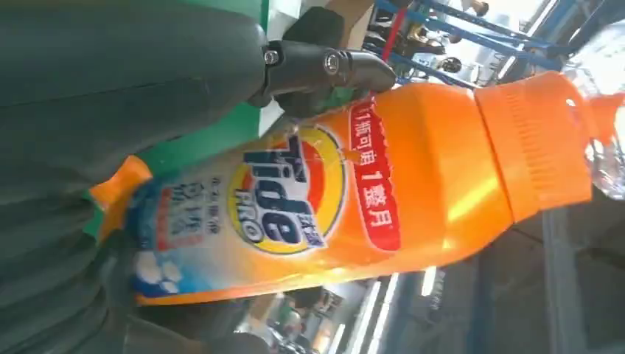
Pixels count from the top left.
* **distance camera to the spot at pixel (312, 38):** 80.3cm
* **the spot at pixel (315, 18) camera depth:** 81.5cm
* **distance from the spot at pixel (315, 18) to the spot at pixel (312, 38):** 6.1cm
